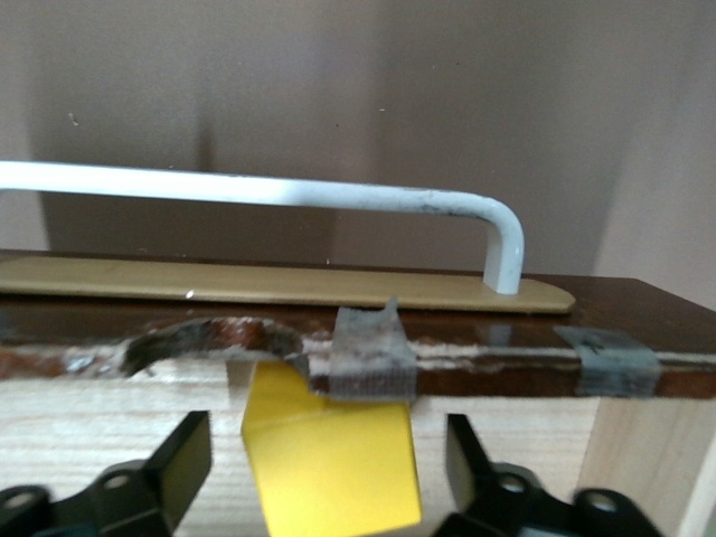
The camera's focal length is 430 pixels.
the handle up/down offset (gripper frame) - Up: 8.9 centimeters
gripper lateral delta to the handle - Left: 7.7 centimeters
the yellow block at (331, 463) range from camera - 14.0 centimeters
